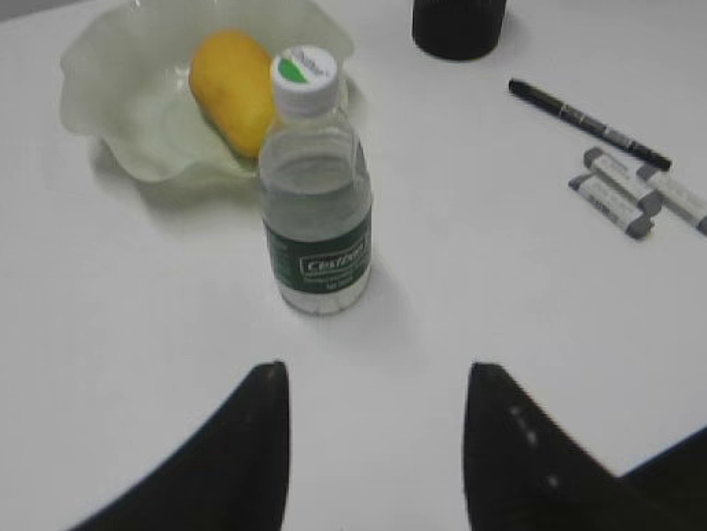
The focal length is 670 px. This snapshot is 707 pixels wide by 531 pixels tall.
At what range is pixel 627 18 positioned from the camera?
0.603 m

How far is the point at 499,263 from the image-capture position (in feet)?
1.463

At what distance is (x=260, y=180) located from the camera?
348 millimetres

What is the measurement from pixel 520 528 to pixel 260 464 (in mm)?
36

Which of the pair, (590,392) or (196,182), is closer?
(590,392)

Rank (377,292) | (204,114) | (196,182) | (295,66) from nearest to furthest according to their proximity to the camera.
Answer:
(295,66)
(377,292)
(196,182)
(204,114)

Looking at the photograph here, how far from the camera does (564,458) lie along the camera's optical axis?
87 millimetres

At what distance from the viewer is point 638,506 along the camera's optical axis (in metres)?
0.077

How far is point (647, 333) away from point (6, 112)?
1.614 ft

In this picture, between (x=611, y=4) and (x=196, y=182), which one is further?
(x=611, y=4)

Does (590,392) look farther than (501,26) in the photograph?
No

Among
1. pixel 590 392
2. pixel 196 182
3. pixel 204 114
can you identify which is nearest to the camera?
pixel 590 392

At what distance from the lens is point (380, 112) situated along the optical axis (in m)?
0.531

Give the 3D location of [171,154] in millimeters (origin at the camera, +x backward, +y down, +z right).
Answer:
(-500, -82, -135)

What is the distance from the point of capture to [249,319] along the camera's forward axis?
421 millimetres

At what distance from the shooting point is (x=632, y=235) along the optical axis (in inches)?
18.04

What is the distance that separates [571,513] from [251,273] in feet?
1.241

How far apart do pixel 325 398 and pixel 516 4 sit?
0.424m

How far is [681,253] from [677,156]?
0.309ft

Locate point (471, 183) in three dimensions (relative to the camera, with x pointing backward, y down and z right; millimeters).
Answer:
(-487, -59, 85)

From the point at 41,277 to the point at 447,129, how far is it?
30.6cm

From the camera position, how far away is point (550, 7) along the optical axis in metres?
0.615

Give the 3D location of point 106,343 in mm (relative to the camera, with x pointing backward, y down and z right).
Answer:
(-412, 46, -148)
